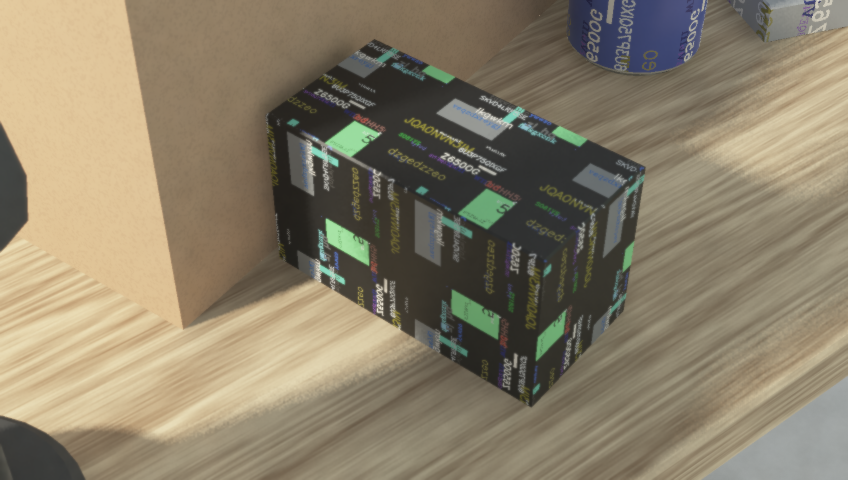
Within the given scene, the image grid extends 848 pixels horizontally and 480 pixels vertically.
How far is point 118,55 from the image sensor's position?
433 millimetres

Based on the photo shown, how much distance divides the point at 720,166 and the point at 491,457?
19.4cm

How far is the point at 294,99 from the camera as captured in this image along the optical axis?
50.0 centimetres

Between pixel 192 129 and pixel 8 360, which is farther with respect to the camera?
pixel 8 360

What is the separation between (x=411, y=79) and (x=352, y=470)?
0.150 metres

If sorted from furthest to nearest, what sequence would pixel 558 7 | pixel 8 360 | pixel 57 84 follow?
pixel 558 7 > pixel 8 360 > pixel 57 84

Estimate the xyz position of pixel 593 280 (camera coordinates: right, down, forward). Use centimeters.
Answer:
(6.2, 1.5, 48.2)

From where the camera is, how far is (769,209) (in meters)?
0.570

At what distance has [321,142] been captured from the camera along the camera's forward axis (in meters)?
0.482

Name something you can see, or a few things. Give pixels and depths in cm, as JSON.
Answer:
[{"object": "box", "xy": [454, 215], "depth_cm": 45.4}]

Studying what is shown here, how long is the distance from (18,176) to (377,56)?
0.211m

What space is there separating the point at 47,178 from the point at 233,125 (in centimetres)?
8.0

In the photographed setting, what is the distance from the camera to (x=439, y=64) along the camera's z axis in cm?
60.7

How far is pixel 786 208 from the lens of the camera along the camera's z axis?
1.871 feet

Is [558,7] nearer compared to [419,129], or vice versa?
[419,129]

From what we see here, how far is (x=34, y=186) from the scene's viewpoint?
522 millimetres

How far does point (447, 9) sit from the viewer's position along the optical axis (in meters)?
0.592

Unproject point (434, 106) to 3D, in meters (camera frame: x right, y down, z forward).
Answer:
(0.004, -0.050, 0.497)
